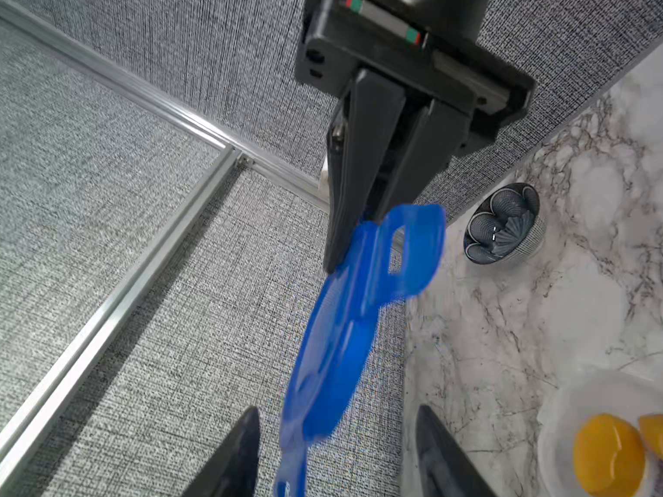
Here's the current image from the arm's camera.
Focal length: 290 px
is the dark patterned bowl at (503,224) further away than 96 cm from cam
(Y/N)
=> N
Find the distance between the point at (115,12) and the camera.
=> 53.2 cm
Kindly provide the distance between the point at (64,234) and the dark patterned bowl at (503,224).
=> 65.2 cm
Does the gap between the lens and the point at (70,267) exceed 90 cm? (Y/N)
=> N
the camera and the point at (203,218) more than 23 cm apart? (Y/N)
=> Y
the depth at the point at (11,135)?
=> 46.7 cm
